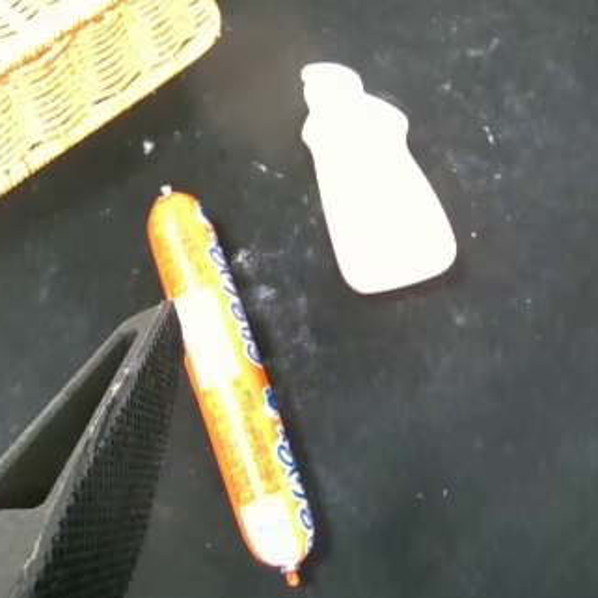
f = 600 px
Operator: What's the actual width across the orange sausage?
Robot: Approximately 1.2 inches.
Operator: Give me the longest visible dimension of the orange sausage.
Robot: Approximately 6.9 inches.
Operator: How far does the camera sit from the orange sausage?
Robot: Approximately 9.5 inches.
